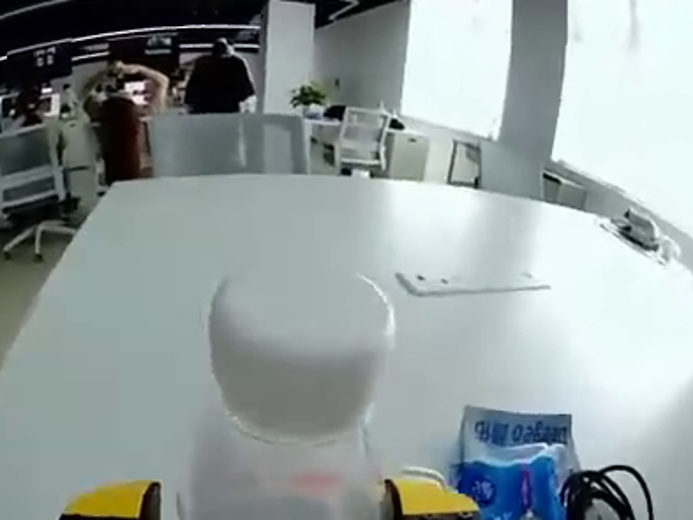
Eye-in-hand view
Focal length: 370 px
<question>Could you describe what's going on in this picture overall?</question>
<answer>A large white table fills most of the view, with a smooth white object near the gripper and some packets and a dark cable towards the lower right. Behind it is a bright office with chairs, a potted plant and big windows. A couple of people can be seen in the background on the left.</answer>
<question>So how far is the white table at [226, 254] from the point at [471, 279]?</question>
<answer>Approx. 1.1 ft</answer>
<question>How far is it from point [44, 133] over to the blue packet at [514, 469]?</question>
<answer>Approx. 8.5 ft</answer>
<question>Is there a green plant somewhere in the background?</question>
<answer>Yes, there is one.</answer>
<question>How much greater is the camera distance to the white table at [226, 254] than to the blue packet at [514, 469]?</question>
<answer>Approx. 0.9 ft</answer>
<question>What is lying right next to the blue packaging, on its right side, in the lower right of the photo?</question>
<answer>Cable</answer>
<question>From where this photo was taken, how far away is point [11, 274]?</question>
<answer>Approx. 5.4 ft</answer>
